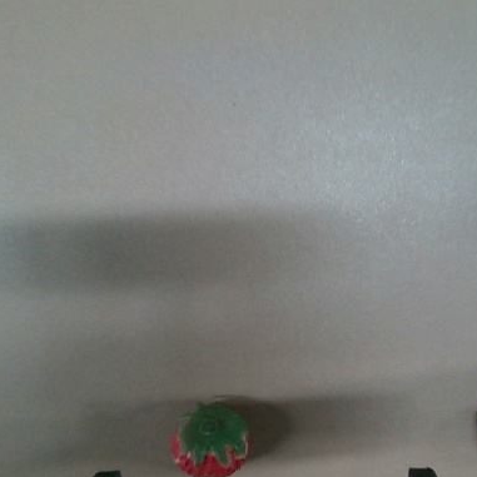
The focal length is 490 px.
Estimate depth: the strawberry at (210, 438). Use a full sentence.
The camera sees the strawberry at (210, 438) at a depth of 7.9in.
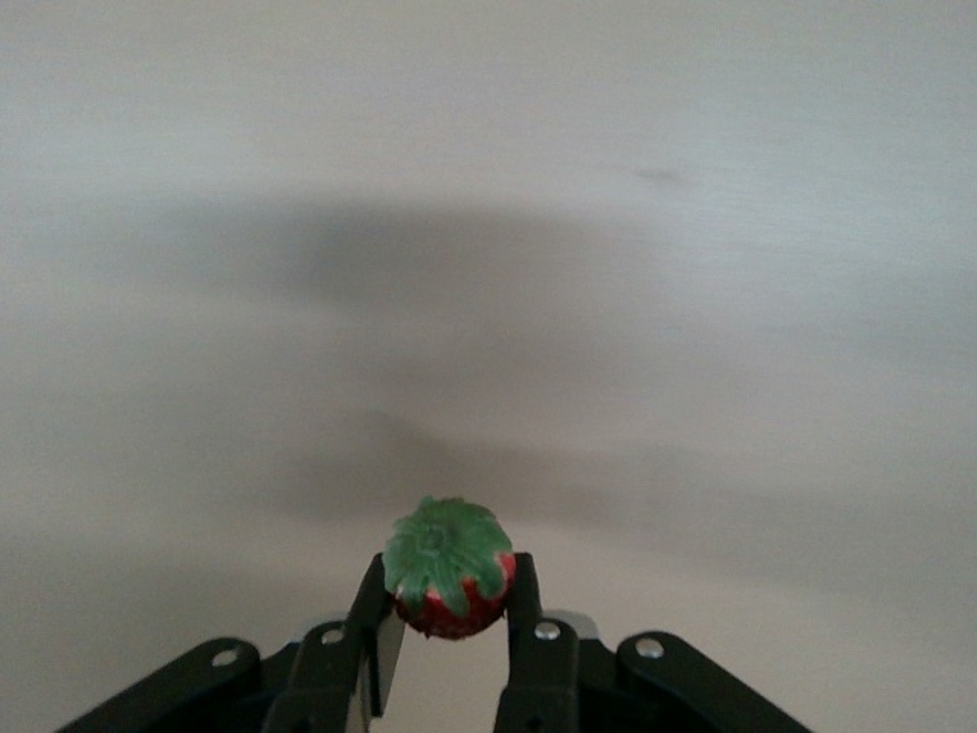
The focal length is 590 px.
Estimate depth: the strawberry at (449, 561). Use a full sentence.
The camera sees the strawberry at (449, 561) at a depth of 5.4in.
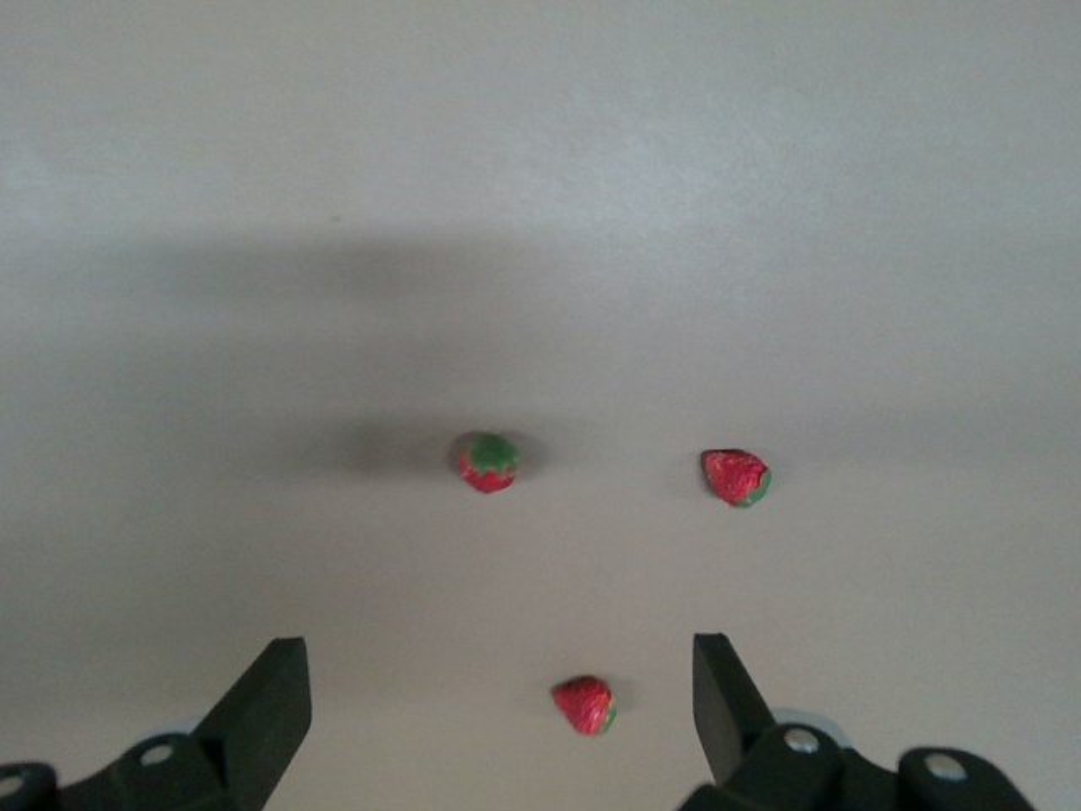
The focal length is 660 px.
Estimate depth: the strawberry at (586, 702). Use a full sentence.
The camera sees the strawberry at (586, 702) at a depth of 15.7in.
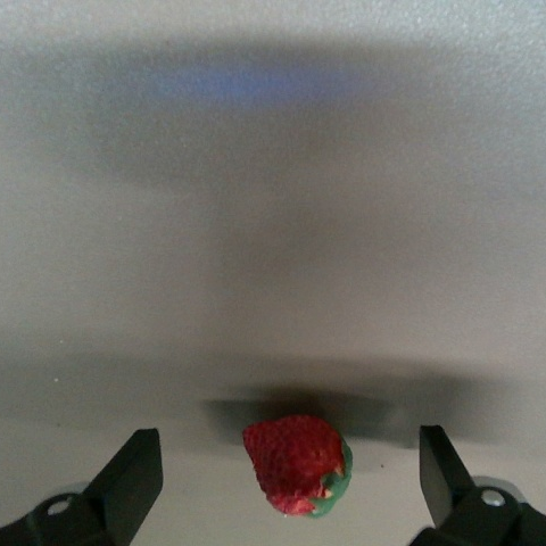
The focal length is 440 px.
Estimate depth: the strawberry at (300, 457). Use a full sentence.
The camera sees the strawberry at (300, 457) at a depth of 5.5in.
